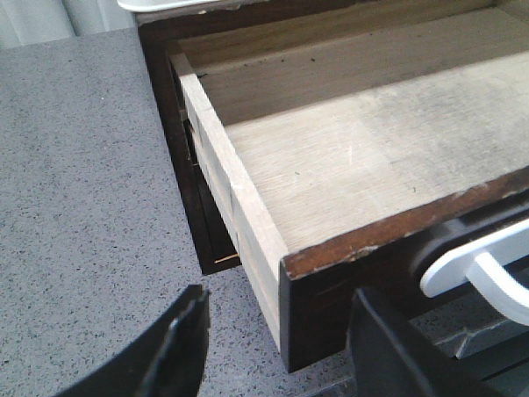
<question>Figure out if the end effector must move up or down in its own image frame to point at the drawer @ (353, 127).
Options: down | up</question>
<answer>up</answer>
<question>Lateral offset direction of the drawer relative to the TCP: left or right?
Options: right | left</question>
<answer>right</answer>
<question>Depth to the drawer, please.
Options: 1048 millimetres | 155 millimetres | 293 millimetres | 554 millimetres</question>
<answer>293 millimetres</answer>
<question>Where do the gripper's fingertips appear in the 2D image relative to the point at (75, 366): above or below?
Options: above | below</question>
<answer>above</answer>
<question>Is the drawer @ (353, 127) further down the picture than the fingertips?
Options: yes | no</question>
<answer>no</answer>
